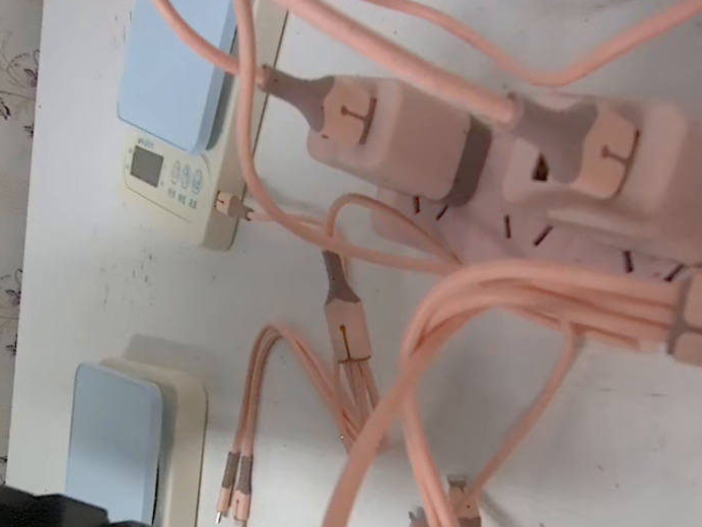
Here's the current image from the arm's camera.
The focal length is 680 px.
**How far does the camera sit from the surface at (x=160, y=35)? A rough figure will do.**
The depth is 43 centimeters.

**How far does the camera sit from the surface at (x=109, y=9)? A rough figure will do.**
The depth is 58 centimeters.

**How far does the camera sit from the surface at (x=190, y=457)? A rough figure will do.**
The depth is 39 centimeters.

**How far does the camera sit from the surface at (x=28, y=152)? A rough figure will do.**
The depth is 77 centimeters.

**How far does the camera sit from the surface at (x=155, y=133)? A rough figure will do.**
The depth is 42 centimeters.

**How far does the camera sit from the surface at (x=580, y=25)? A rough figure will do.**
The depth is 25 centimeters.

